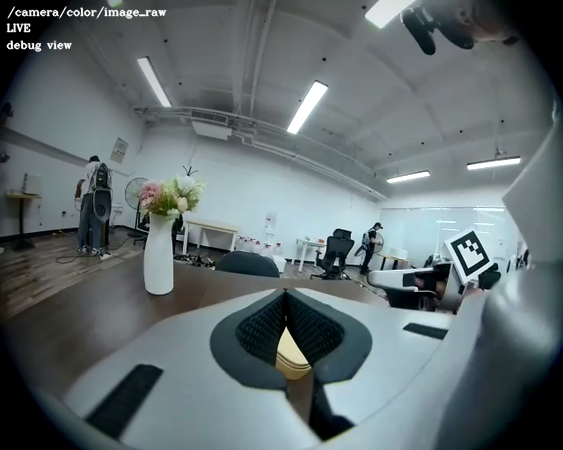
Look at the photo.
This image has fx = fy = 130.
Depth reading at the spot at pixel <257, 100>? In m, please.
2.16 m
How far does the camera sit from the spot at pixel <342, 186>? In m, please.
3.88 m
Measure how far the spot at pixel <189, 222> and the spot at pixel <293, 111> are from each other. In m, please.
3.09 m
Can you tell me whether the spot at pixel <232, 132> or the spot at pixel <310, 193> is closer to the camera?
the spot at pixel <232, 132>
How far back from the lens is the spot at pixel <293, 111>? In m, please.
2.41 m
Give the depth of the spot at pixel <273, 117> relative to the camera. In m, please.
2.63 m
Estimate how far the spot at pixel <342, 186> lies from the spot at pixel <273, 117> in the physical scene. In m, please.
2.77 m
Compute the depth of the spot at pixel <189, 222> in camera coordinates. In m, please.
2.04 m
